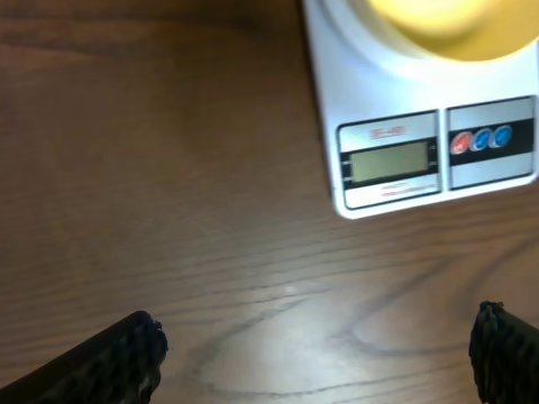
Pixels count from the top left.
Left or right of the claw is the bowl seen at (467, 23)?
right
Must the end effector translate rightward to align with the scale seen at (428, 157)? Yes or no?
Yes
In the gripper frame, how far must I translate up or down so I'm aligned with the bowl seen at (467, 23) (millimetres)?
73 up
